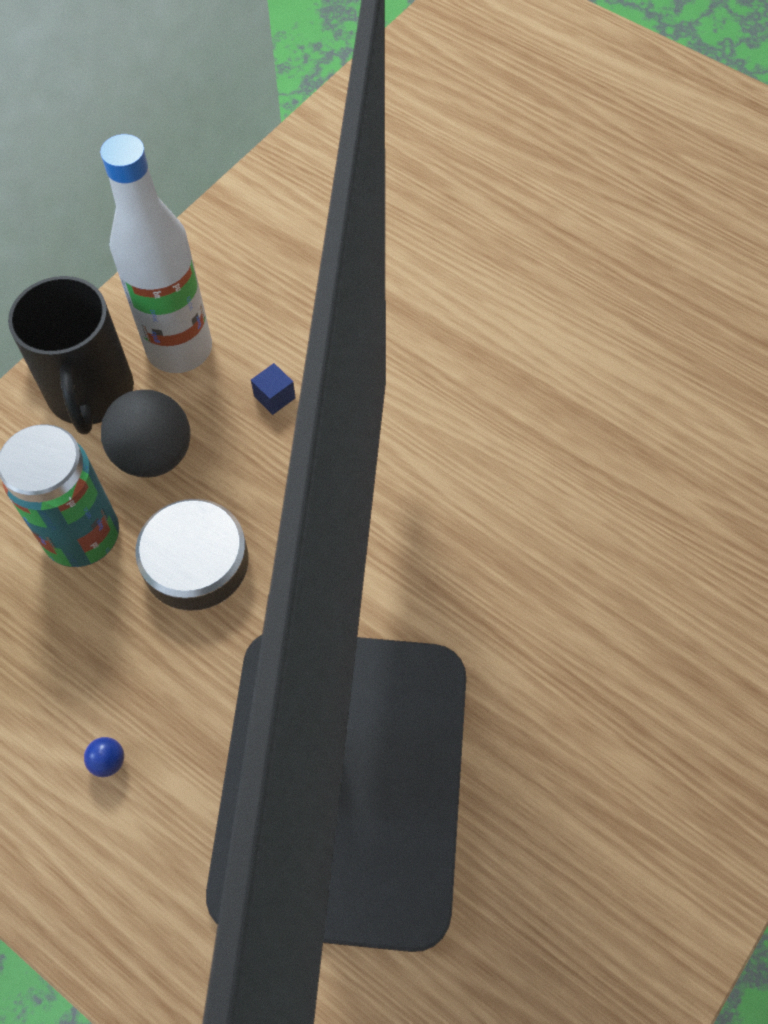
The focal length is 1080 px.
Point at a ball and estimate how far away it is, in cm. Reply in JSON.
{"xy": [104, 757], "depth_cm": 76.5}
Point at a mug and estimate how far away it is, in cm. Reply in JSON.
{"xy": [76, 368], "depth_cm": 85.5}
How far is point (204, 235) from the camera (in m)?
1.022
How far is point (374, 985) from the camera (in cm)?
72.2
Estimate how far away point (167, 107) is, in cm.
147.0
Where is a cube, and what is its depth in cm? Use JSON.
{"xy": [273, 388], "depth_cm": 91.1}
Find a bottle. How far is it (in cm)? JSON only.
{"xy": [154, 263], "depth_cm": 82.5}
